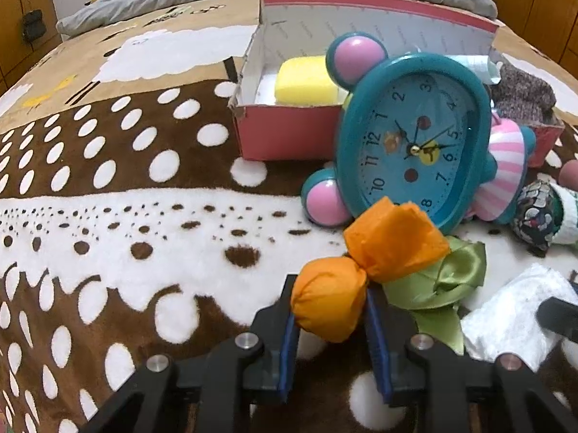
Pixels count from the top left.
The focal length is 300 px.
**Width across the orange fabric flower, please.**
Somewhere near 0.025 meters.

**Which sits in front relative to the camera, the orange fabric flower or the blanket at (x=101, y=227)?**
The orange fabric flower.

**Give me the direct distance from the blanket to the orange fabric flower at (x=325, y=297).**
Roughly 0.179 meters in a straight line.

